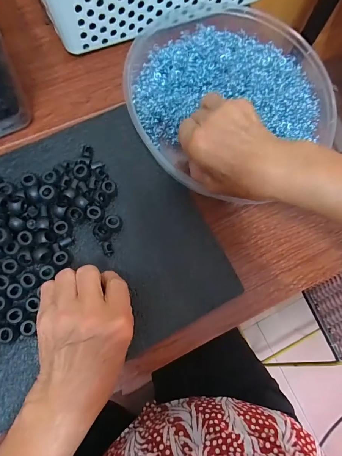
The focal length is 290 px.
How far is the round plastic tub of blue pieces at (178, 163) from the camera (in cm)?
32.5
